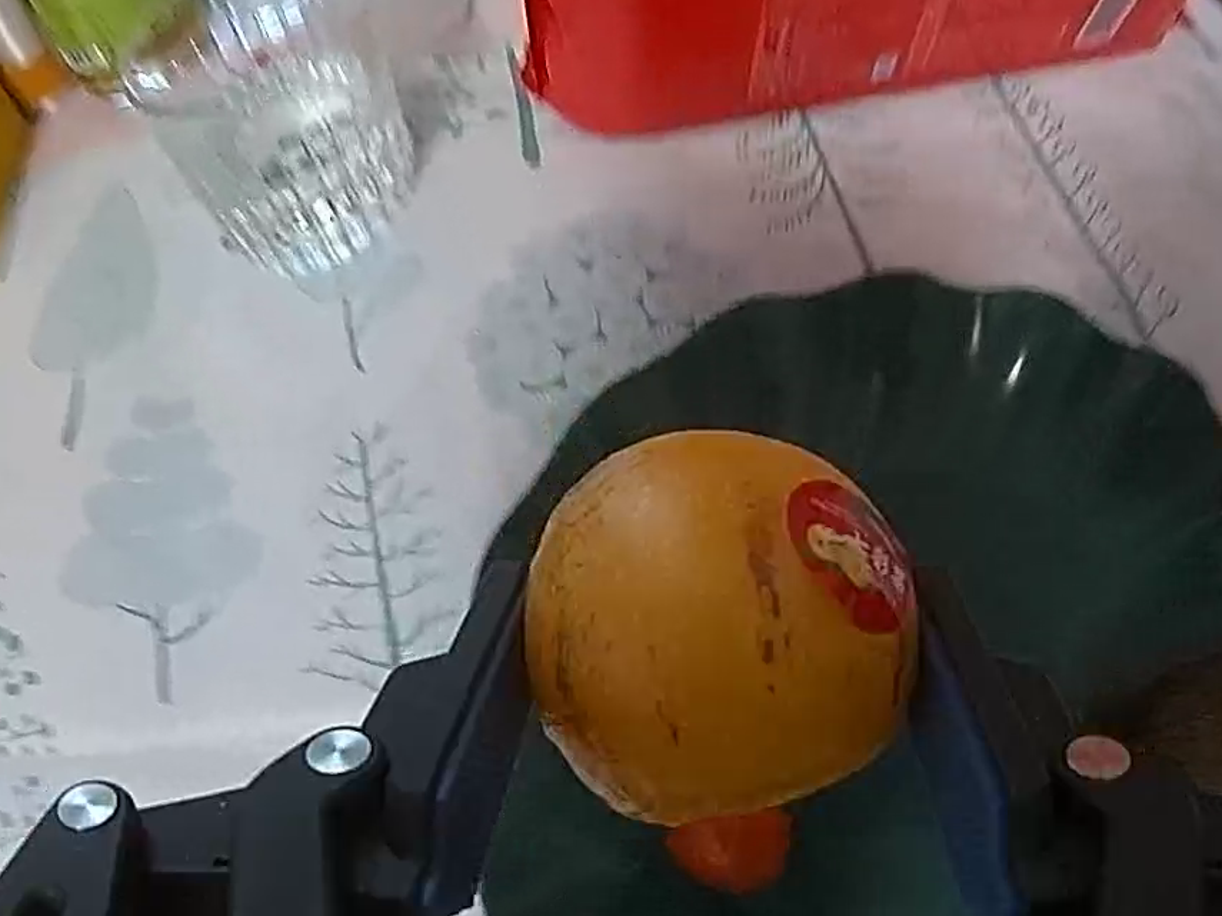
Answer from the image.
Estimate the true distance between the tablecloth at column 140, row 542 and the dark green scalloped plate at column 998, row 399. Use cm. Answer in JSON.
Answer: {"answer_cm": 26.3}
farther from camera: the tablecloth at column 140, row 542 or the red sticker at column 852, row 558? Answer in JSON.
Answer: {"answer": "tablecloth"}
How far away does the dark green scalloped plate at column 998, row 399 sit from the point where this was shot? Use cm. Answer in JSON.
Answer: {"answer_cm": 24.3}
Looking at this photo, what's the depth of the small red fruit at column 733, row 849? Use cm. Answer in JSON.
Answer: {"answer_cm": 17.5}
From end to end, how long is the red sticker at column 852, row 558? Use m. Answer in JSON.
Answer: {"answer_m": 0.021}
